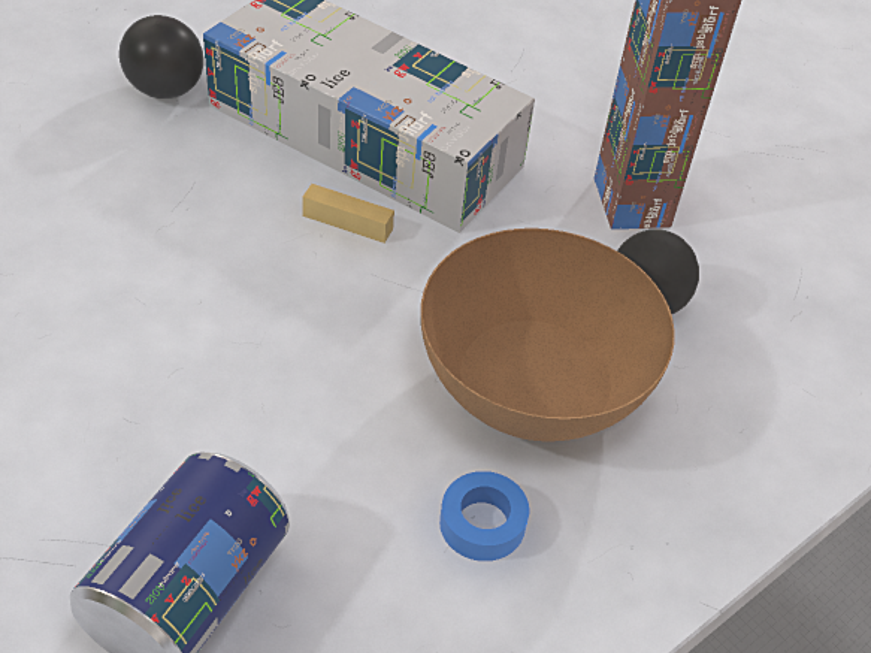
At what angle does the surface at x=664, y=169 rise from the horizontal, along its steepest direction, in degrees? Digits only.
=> 90
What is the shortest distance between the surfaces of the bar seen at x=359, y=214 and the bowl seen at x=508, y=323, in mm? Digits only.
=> 97
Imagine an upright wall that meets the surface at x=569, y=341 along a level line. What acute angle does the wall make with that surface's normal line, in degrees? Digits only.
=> 1
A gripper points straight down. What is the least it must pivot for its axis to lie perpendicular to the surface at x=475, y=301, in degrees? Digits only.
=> 56
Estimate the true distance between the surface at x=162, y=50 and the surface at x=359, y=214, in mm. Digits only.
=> 215
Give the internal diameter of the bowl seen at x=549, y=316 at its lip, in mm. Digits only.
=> 169
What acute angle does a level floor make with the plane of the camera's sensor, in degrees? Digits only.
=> 42
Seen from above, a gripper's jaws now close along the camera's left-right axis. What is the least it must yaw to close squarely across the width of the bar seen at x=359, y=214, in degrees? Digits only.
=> 74
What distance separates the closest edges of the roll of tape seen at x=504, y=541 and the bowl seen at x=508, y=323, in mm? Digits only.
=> 27
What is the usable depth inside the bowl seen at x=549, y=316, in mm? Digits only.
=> 63
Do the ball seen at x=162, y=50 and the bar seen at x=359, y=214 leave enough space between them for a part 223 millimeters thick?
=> no
